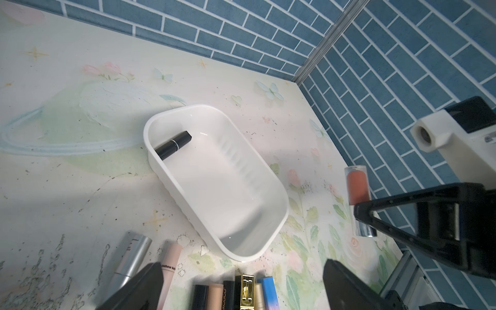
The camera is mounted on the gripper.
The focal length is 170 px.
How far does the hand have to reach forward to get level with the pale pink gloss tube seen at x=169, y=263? about 0.086 m
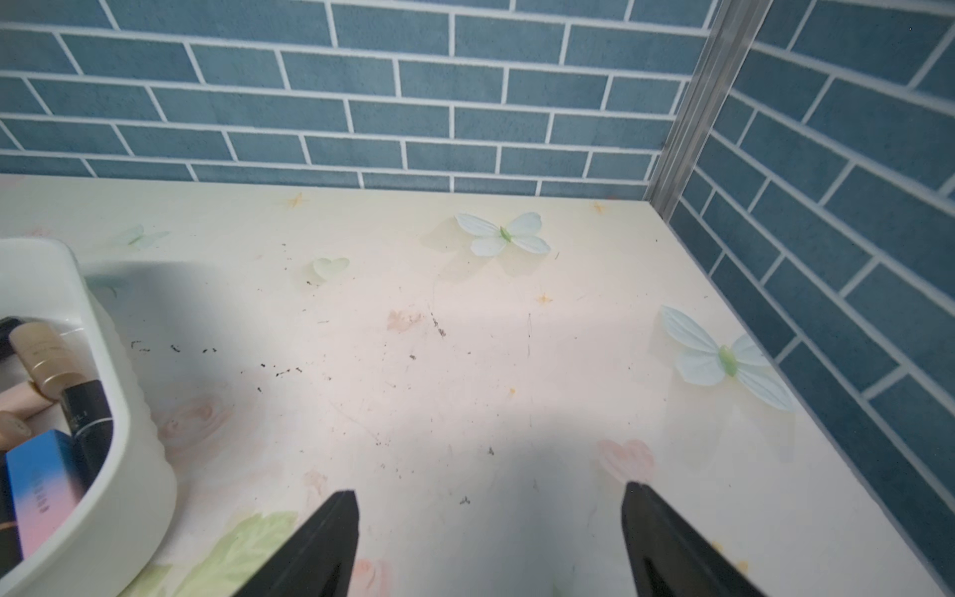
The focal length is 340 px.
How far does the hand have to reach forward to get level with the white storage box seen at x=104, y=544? about 0.021 m
